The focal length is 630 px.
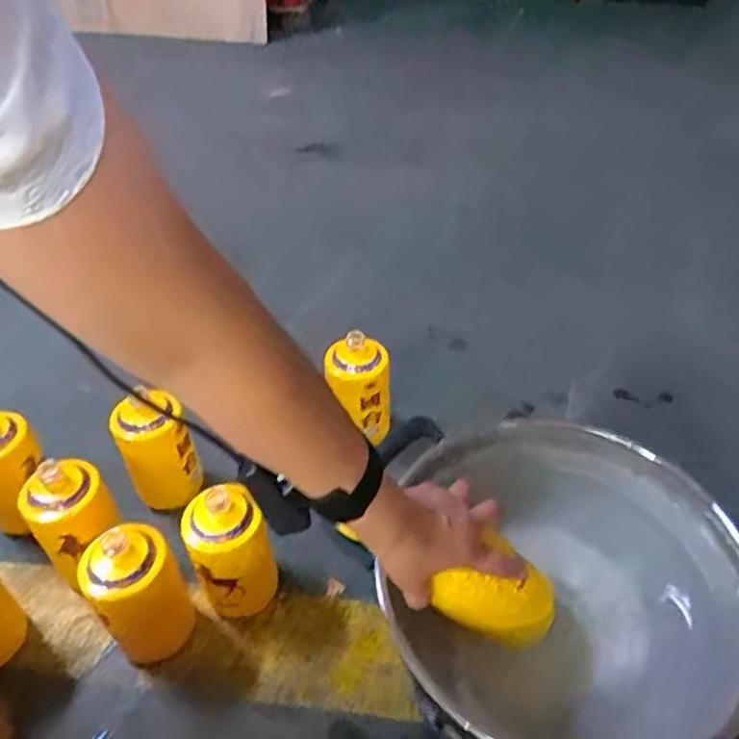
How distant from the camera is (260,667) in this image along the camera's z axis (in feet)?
2.356

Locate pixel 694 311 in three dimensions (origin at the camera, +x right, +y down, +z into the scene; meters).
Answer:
(0.403, -0.072, 0.785)

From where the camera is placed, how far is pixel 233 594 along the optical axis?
27.90 inches

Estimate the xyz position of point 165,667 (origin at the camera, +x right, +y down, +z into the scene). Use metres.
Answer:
(-0.235, 0.343, 0.729)

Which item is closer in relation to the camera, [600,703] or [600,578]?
[600,703]

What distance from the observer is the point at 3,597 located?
2.313ft

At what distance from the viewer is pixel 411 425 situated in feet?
2.436

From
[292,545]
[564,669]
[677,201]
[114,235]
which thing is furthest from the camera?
[292,545]

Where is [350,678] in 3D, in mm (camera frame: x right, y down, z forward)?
(-21, 349, 714)

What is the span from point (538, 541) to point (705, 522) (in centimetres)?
17.4

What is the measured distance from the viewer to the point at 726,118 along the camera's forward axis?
39.2cm

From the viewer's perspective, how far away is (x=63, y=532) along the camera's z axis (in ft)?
2.360

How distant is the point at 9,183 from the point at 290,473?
9.73 inches

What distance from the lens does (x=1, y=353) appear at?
1.181 m

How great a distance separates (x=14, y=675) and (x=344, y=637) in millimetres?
370

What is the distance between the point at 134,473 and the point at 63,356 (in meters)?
0.460

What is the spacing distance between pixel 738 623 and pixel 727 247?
35.7 cm

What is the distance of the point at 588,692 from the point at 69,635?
58.5 centimetres

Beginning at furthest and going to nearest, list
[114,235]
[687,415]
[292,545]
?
[687,415] > [292,545] > [114,235]

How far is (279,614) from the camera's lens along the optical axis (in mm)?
763

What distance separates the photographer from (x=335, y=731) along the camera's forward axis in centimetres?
66.9

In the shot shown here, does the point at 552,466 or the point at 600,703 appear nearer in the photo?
the point at 600,703

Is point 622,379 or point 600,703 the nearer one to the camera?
point 600,703
